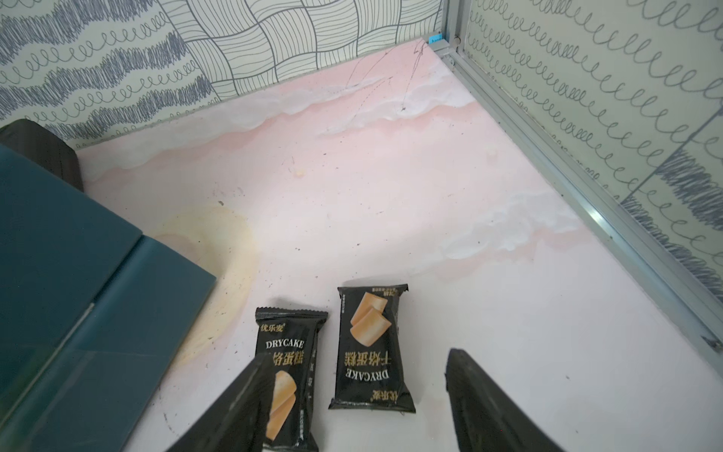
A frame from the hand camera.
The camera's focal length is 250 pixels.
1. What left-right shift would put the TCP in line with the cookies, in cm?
right: 0.7
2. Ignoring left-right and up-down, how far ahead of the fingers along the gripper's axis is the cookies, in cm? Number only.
5.2
